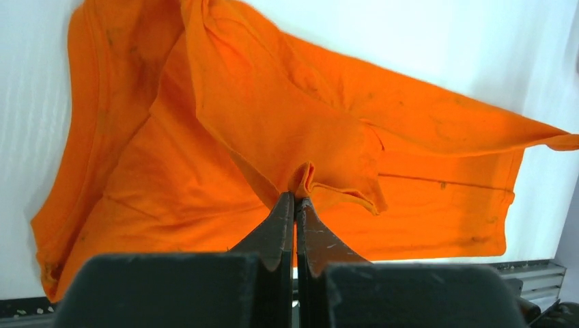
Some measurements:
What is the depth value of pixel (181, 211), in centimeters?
23.7cm.
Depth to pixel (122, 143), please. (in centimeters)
21.7cm.
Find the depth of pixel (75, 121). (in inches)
7.9in.
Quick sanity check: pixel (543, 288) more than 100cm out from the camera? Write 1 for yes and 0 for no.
0
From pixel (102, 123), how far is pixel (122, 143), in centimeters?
1.9cm.
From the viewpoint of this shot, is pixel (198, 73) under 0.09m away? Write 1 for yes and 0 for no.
0
